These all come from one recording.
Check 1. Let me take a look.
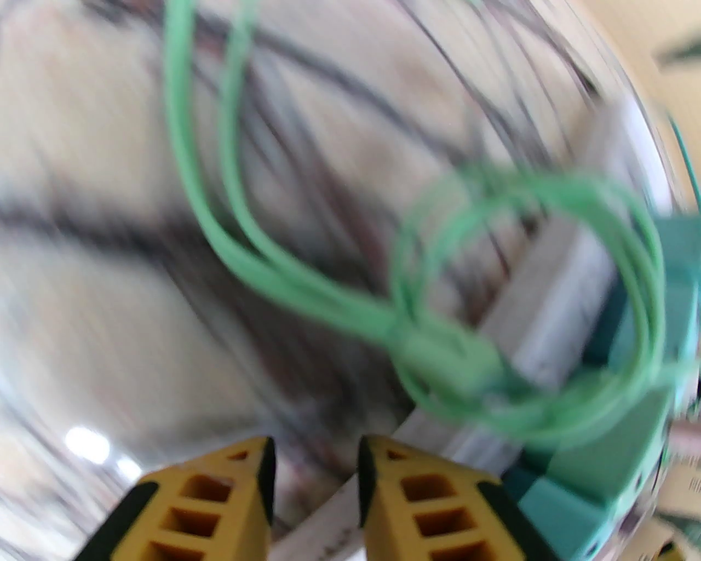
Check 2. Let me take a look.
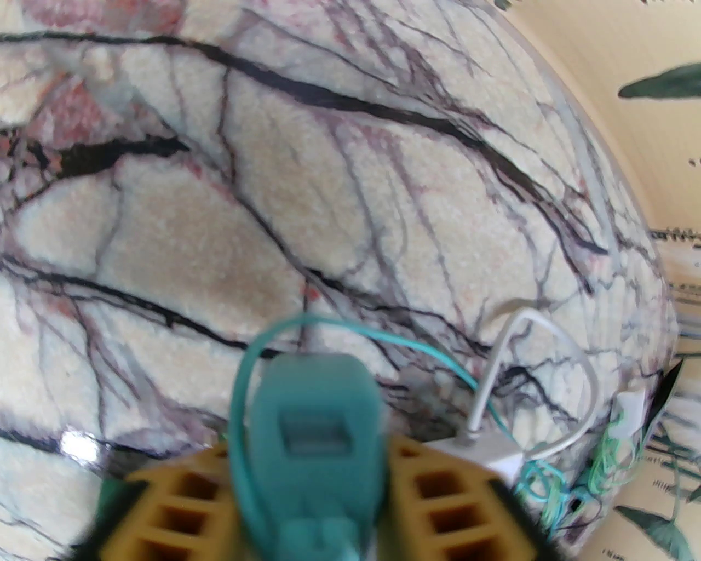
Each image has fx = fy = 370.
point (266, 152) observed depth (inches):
5.2
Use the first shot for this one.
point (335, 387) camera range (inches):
4.3
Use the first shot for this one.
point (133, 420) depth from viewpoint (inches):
3.5
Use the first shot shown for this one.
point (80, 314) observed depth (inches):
3.4
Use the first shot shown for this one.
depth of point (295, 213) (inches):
4.1
